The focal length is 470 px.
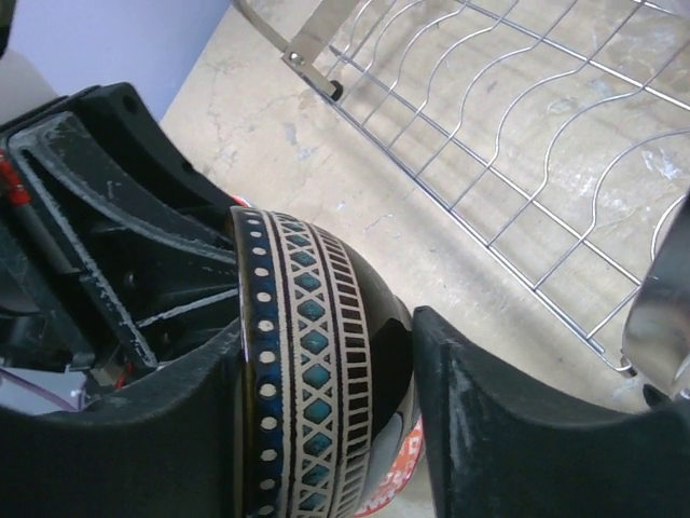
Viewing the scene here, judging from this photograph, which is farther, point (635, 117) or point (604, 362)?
point (635, 117)

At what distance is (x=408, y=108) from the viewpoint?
41.0cm

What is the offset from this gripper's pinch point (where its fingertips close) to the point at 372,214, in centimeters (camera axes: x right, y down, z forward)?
(2.5, -5.5, 24.8)

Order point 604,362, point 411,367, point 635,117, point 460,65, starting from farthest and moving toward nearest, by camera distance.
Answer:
1. point 460,65
2. point 635,117
3. point 604,362
4. point 411,367

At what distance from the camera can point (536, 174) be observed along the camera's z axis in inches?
12.67

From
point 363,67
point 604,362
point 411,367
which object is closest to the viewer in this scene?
point 411,367

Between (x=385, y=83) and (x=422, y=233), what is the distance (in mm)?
162

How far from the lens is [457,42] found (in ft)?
1.30

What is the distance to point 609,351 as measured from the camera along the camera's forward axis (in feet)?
0.87

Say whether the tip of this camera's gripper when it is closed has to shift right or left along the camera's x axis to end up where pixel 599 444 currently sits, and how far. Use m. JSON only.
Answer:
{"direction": "right", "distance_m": 0.019}

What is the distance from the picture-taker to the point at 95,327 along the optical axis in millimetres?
178

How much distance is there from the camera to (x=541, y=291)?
0.30 meters

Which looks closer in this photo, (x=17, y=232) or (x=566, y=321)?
(x=17, y=232)

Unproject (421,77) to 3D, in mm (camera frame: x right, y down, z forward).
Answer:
(67, -159, 412)

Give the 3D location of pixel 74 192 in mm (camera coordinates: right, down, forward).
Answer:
(-89, -22, 154)

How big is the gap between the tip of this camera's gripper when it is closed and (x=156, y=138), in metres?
0.10

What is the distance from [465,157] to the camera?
0.36m

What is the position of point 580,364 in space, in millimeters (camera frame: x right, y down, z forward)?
(138, 61, 271)

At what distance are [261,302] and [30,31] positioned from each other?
673mm

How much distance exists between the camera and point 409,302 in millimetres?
351

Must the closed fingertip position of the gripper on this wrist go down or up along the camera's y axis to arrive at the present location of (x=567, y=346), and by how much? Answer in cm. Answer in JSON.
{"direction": "down", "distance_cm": 3.5}

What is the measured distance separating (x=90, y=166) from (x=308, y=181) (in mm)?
314

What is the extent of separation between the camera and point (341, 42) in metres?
0.49

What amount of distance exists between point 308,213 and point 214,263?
275mm

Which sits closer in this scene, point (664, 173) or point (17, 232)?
point (17, 232)

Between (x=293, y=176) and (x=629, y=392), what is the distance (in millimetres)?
340

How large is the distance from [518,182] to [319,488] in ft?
0.90
